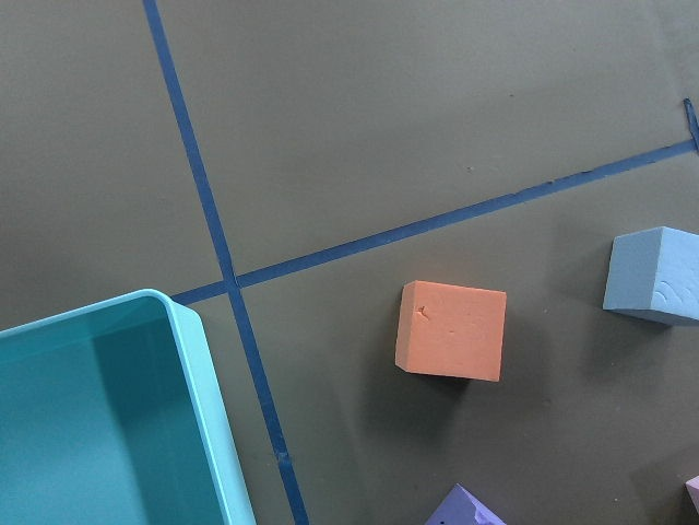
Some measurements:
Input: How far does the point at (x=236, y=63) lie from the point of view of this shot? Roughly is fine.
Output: 40 cm.
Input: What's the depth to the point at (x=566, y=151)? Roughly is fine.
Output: 41 cm.
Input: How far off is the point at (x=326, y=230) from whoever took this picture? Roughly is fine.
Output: 40 cm.
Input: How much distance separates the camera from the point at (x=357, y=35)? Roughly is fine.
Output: 41 cm.
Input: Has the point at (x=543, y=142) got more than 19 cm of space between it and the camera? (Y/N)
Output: Y.
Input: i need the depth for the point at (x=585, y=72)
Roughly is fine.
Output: 42 cm.
